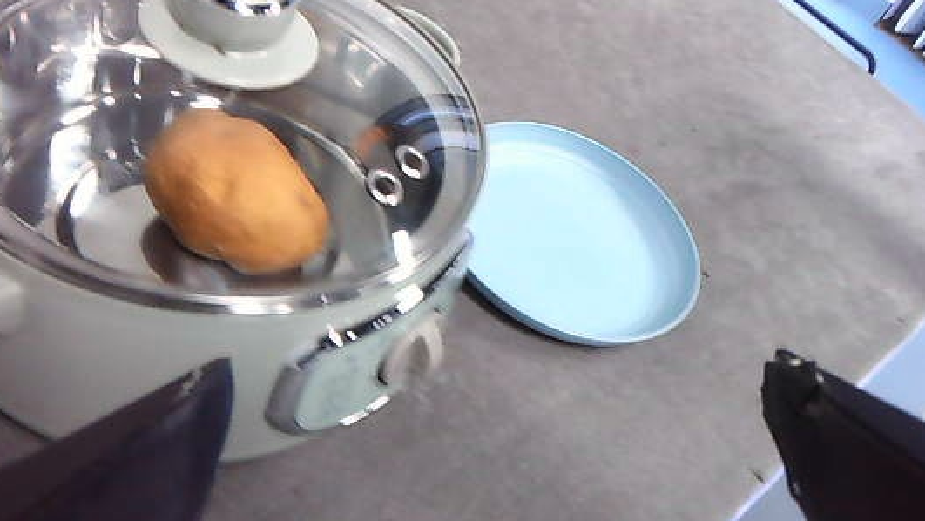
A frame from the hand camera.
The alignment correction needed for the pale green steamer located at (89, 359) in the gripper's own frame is 15.0 cm to the left and 7.7 cm down.
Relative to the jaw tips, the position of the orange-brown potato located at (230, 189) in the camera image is higher.
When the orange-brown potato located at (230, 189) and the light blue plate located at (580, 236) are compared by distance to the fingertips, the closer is the orange-brown potato.
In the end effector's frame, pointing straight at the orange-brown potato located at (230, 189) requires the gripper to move down.
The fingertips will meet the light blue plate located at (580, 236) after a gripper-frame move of 5.7 cm to the right, 13.9 cm down and 41.6 cm forward.
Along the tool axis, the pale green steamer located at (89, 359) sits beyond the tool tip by 13.9 cm.
